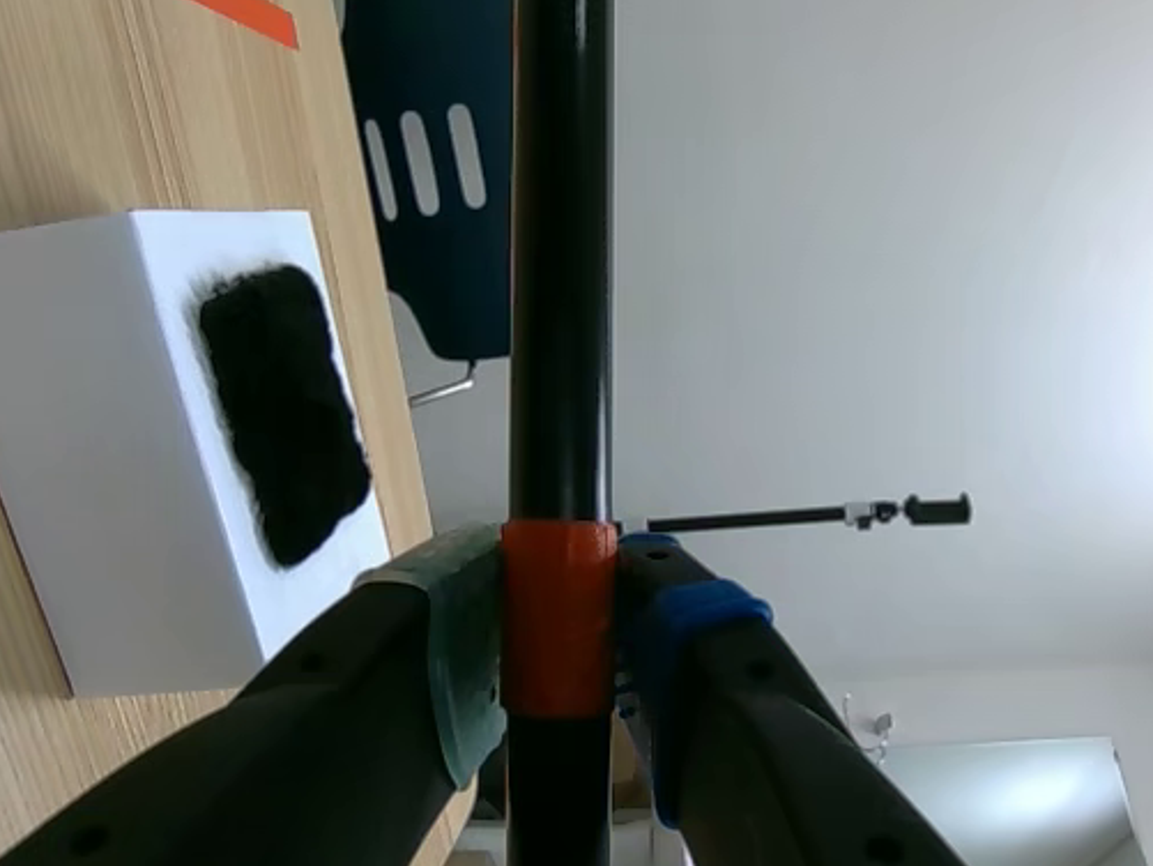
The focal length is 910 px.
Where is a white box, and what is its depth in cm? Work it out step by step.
Pixel: (67, 335)
Opposite edges: (105, 216), (217, 687)
Span in the image = √((217 - 105)² + (687 - 216)²) = 484 px
Real span ≈ 15.1 cm
Distance = focal length · real span / span in the image = 910 · 15.1 / 484 = 28.4 cm
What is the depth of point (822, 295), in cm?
162.6
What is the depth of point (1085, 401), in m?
1.836
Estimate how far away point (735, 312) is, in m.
1.647
